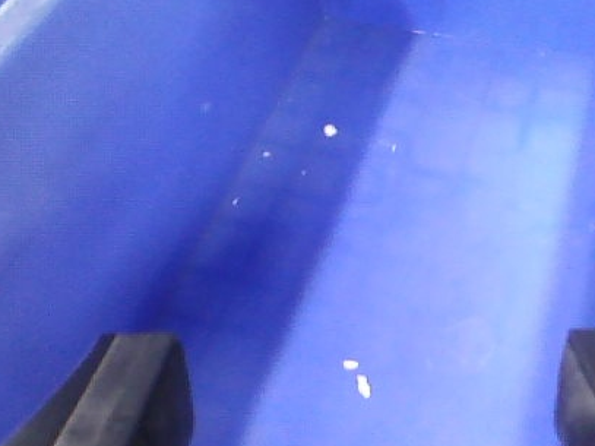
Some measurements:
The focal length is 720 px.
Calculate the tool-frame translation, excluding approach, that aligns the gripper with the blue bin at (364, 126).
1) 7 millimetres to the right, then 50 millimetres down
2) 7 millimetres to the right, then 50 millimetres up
1
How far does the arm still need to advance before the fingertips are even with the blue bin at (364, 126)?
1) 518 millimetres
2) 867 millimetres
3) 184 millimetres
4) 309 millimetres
4
